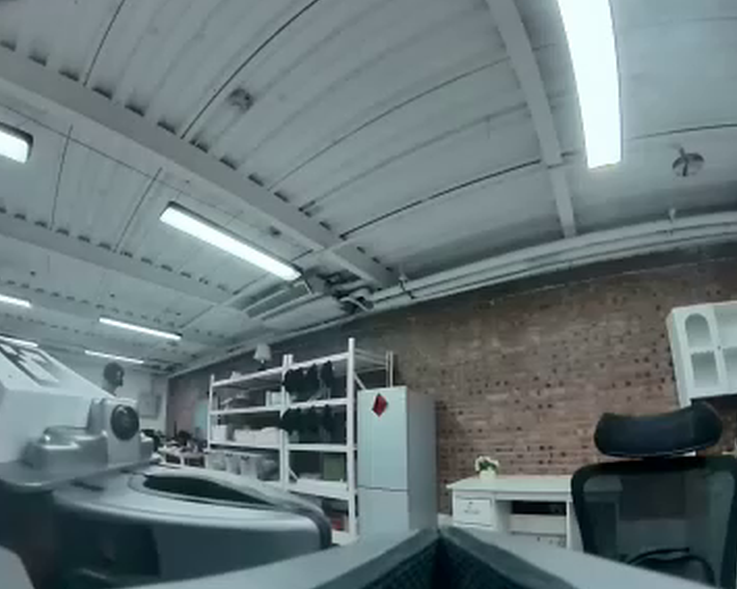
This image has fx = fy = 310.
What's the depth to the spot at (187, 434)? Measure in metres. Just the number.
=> 5.248
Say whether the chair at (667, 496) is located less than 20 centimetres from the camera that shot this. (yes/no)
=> no
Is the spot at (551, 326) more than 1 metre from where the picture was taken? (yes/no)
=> yes
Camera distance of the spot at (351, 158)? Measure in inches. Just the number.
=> 83.7
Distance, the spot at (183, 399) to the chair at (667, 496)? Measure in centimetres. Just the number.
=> 712.2
